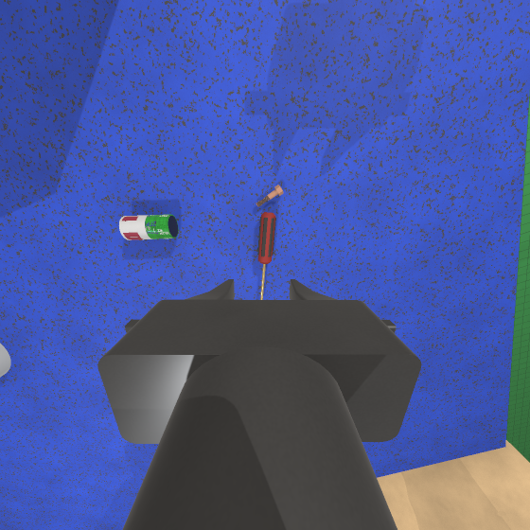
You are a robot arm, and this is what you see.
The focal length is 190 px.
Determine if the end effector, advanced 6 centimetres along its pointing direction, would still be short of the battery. yes
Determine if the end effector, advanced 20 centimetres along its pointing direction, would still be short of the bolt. no
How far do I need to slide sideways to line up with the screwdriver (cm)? 0.5 centimetres to the right, approximately.
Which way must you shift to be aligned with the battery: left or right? Pretty sure it's left.
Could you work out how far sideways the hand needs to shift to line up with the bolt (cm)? My estimate is 1.0 centimetres to the right.
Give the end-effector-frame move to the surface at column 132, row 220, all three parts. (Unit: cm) Approximately 13.3 centimetres to the left, 4.0 centimetres up and 7.8 centimetres forward.
